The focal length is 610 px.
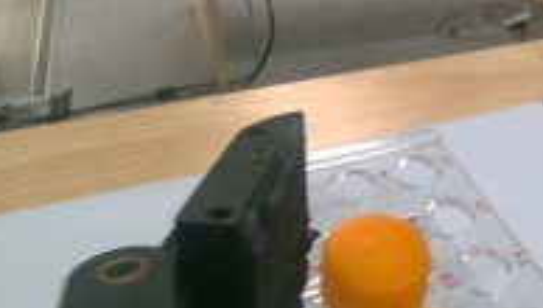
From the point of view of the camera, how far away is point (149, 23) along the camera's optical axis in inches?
79.48

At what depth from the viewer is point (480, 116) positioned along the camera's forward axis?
349mm

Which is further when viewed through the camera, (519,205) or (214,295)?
(519,205)

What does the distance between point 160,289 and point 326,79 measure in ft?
1.213

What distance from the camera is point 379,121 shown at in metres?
0.386

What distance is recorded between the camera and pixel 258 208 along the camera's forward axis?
0.267 ft

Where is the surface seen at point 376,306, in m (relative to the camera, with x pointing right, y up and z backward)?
(0.019, -0.027, -0.106)

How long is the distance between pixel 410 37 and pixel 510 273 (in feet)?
5.777

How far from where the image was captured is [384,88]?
418 mm

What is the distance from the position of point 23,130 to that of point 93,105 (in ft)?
4.279

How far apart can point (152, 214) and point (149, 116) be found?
4.60 inches

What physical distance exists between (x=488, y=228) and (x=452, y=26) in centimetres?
182.7

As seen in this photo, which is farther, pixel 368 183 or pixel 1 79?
pixel 1 79

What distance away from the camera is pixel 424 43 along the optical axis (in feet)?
5.934

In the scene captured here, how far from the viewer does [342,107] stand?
1.320 ft

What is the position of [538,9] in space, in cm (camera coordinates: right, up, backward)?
(90.3, 49.3, -193.1)

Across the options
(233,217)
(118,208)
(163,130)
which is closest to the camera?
(233,217)

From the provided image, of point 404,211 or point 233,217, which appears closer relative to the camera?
point 233,217

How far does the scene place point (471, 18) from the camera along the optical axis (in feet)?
6.320

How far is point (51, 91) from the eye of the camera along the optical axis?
1736mm

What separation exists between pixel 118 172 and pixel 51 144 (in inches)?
2.07

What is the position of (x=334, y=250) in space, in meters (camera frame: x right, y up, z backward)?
(0.012, -0.018, -0.113)

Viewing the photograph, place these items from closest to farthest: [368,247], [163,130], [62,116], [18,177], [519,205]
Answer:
[368,247] < [519,205] < [18,177] < [163,130] < [62,116]
